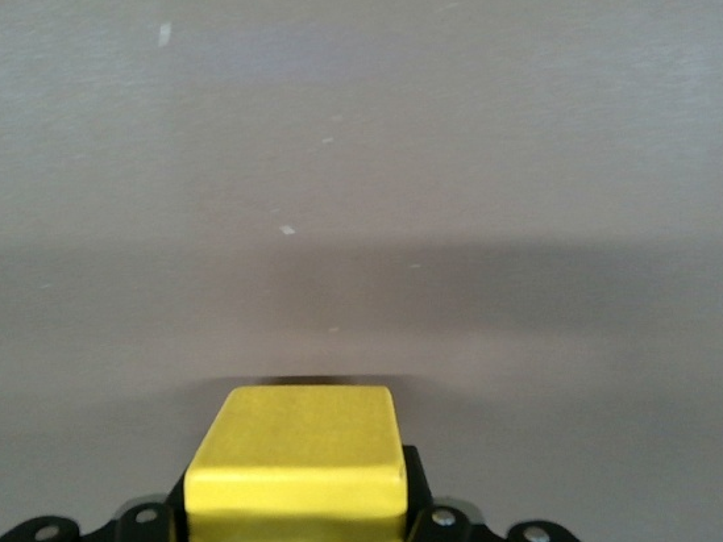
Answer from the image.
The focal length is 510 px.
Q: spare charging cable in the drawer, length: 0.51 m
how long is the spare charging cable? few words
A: 0.51 m
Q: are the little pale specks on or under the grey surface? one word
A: On
Q: What's the distance from my viewpoint to the spot at [325, 379]?
A: Close to 17.4 centimetres.
Q: Give me the range from the camera to the spot at [693, 316].
A: Roughly 17.7 centimetres from the viewpoint.
Q: Give the depth of the bright yellow block at [293, 465] relative to the camera.
A: Its depth is about 11.5 centimetres.
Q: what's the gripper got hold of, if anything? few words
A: a yellow block
Q: depth from camera for the spot at [606, 86]
A: It's about 16.1 centimetres away.
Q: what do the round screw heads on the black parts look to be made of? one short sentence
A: They look like they're made of metal.
